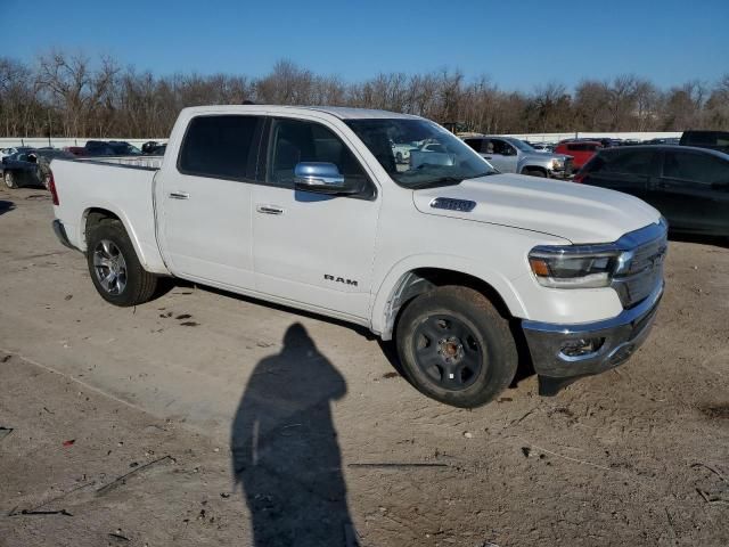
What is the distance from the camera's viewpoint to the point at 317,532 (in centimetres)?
267

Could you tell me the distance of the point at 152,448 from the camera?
11.0ft

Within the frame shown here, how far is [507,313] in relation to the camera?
12.1 ft

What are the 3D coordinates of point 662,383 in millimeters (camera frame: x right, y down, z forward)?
(2262, 835, 4281)

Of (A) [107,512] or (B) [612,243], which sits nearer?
(A) [107,512]

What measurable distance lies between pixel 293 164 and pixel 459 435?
2.38 metres

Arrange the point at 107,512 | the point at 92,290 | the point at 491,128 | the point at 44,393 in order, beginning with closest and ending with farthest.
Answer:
1. the point at 107,512
2. the point at 44,393
3. the point at 92,290
4. the point at 491,128

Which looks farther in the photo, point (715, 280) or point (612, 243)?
point (715, 280)

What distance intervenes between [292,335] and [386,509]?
8.18 feet

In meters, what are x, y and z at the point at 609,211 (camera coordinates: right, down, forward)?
(1.58, -0.40, 3.64)

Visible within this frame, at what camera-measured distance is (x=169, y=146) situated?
5.21 metres

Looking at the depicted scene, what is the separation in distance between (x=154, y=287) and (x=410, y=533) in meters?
4.10

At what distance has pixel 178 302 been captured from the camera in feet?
20.0

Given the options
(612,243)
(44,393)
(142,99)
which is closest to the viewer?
(612,243)

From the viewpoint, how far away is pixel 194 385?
4.17 m

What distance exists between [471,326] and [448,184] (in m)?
1.10

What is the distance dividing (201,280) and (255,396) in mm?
1516

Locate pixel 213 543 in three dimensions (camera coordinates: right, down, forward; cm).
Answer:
(-69, 124, 259)

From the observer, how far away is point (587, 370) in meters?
3.43

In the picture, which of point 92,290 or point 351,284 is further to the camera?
point 92,290

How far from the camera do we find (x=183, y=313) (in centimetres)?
574

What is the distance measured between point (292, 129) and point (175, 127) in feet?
4.76

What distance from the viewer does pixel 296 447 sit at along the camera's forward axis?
338 cm
